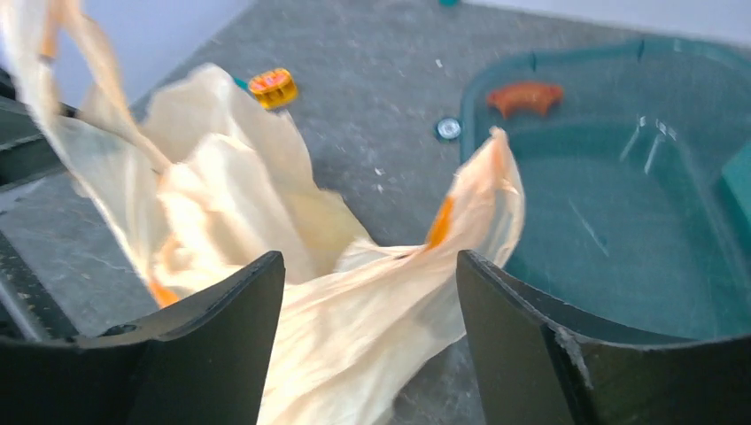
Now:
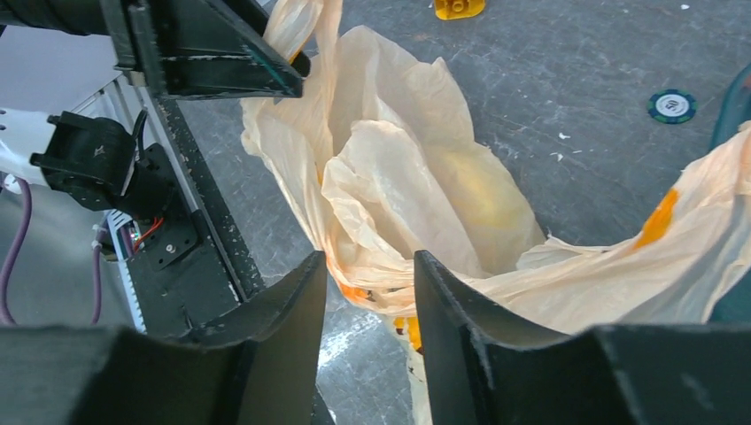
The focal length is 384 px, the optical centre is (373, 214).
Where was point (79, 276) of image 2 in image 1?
out of view
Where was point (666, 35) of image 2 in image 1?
[432, 84]
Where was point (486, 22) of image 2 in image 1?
[301, 103]
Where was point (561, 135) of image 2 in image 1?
[377, 171]
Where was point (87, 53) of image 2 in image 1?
out of view
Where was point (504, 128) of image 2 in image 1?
[331, 178]
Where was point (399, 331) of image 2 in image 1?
hidden
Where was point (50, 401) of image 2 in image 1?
on the gripper
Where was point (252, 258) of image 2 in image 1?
hidden
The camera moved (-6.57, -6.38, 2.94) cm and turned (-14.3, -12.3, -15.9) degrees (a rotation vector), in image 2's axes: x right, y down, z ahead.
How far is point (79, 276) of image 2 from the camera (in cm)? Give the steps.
Same point in image 1: out of view, so can't triangulate
Depth by eye ≈ 50.9 cm
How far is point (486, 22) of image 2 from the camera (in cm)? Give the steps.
Same point in image 1: (301, 103)
Lens distortion: small
With the camera's turn undone = (301, 103) rotated by (14.3, 12.3, 15.9) degrees = (431, -15)
Parallax in x = 431 - 486 = -55 px
Pixels from centre = 431 - 373 = 58 px
Depth = (focal length × move right - pixels from centre × move ahead) / parallax = (384 × (-6.57) - 58 × 2.94) / (-55) = (-2522.88 - 170.52) / (-55) = -2693.4 / (-55) = 49.0 cm
